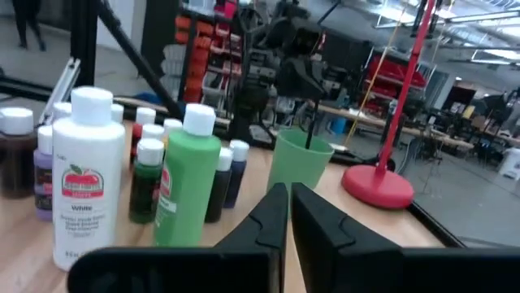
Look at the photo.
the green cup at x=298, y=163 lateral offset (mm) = 39 right
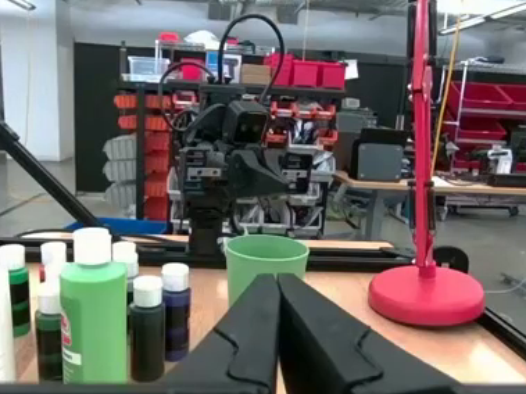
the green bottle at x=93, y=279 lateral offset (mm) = 108 left
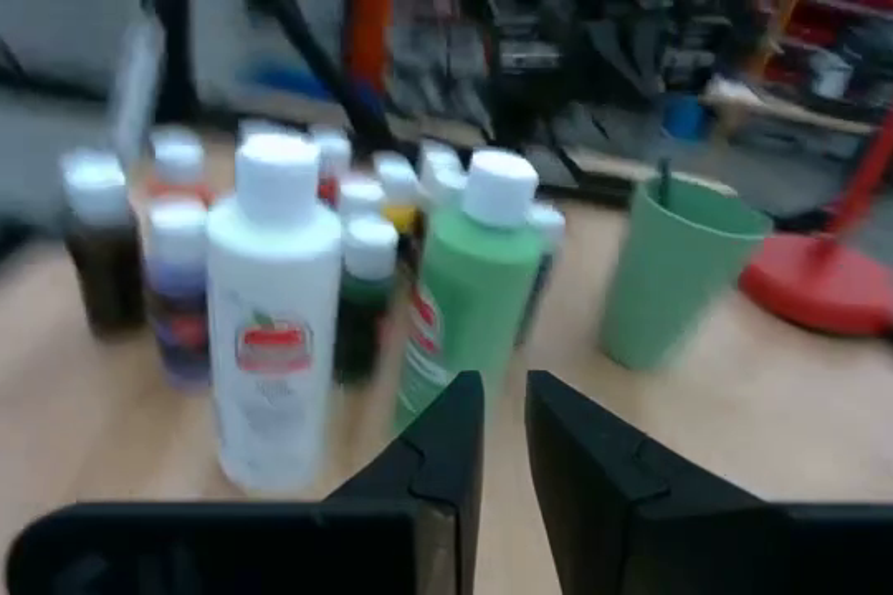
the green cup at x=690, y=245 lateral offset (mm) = 131 right
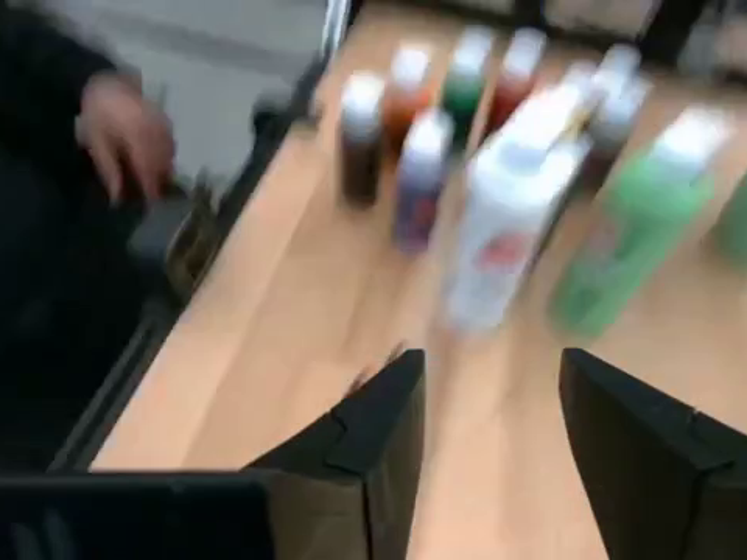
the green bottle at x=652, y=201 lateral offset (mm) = 100 right
